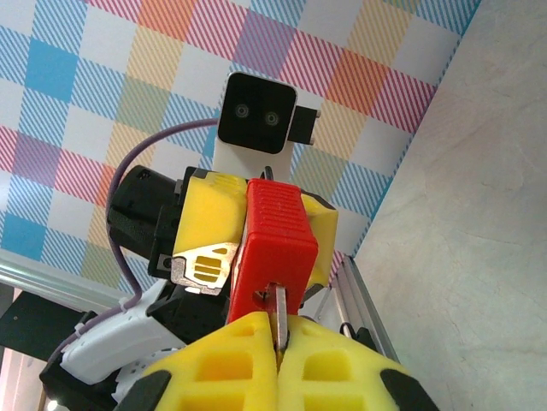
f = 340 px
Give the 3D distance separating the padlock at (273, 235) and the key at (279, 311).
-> 0.8in
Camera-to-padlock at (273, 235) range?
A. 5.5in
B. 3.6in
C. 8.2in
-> B
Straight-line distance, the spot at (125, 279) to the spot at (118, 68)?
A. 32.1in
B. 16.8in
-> B
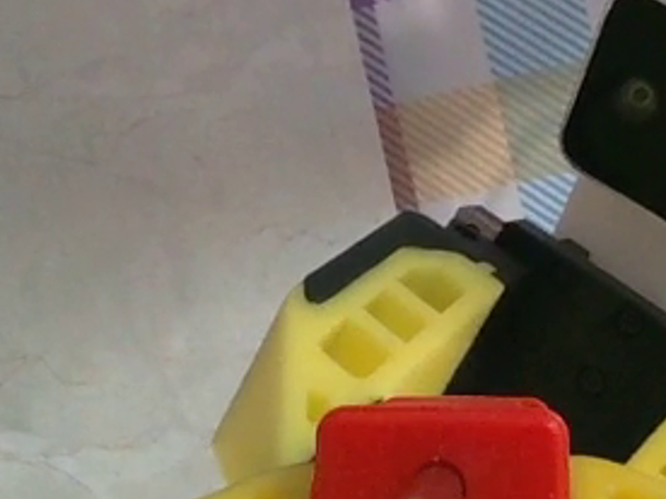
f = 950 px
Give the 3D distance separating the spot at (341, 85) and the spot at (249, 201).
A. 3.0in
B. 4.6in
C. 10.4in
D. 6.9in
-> D
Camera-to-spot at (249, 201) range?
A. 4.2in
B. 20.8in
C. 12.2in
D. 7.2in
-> B
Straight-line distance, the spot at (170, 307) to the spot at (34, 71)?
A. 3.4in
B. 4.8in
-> B
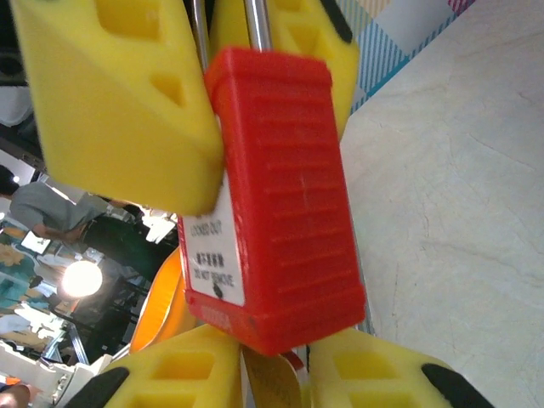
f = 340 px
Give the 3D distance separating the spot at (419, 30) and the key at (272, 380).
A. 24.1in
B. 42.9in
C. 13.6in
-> A
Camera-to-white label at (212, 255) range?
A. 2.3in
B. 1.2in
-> A
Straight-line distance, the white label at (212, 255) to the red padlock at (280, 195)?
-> 0.7in
